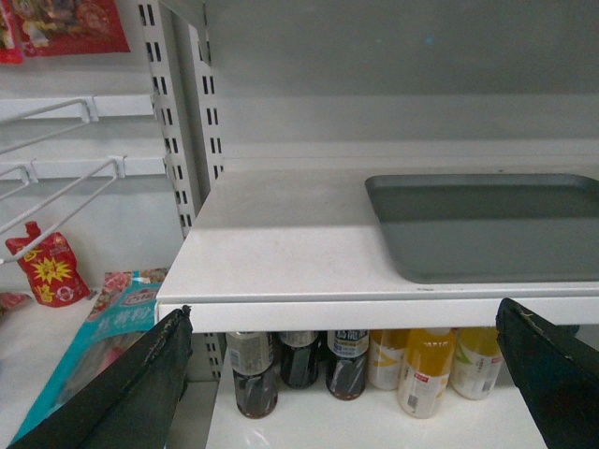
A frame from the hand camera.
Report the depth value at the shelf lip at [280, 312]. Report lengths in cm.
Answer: about 36.3 cm
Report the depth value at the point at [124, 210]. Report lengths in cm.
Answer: about 70.4 cm
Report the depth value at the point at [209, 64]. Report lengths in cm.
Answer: about 58.8 cm
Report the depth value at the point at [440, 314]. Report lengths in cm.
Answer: about 36.6 cm
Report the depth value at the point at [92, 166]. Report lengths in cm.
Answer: about 64.3 cm
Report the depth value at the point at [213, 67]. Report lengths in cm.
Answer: about 59.1 cm
